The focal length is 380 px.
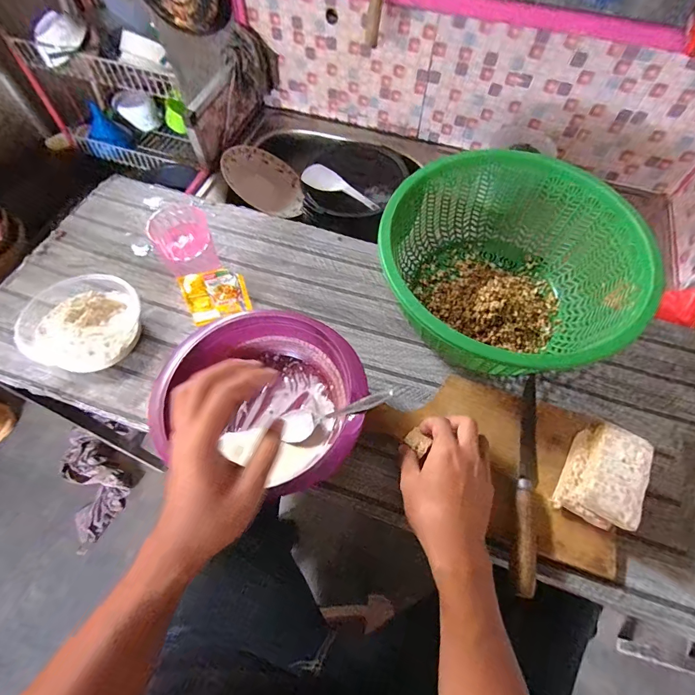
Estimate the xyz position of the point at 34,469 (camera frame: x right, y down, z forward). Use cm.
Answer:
(-101.5, 39.7, 124.2)

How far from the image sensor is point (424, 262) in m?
0.60

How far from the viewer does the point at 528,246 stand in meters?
0.61

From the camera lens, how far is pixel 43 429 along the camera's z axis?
124.3cm

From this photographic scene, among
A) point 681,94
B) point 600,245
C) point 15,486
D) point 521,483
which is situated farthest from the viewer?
point 15,486

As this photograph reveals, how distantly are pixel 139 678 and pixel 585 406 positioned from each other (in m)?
0.56

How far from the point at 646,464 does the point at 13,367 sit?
77.8 centimetres

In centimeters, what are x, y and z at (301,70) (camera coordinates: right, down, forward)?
(-9.6, -57.7, 79.8)

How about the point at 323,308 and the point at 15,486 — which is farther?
the point at 15,486

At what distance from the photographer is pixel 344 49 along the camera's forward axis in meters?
0.78

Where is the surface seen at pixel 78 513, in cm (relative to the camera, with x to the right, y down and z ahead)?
(-77.8, 48.1, 110.8)

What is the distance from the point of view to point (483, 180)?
567 millimetres

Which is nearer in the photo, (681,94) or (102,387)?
(102,387)

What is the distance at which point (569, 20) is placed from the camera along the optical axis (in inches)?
25.43

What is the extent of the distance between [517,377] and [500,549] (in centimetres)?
21.9

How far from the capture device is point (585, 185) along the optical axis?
1.698ft

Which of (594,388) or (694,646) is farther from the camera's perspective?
(694,646)

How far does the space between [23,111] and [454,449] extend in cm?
201.7

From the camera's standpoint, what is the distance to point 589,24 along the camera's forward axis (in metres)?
0.64

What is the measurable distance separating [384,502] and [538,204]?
1.568ft

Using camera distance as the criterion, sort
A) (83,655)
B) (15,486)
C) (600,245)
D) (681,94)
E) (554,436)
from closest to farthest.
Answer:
1. (83,655)
2. (554,436)
3. (600,245)
4. (681,94)
5. (15,486)

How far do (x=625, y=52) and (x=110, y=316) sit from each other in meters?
0.94

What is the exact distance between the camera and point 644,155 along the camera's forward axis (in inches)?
30.68
